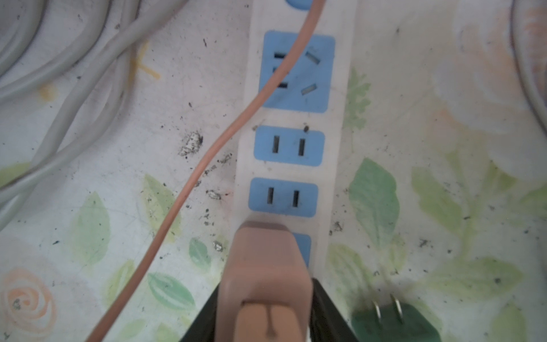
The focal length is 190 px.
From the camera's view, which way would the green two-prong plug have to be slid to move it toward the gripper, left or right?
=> left
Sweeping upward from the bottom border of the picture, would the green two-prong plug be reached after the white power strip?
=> no
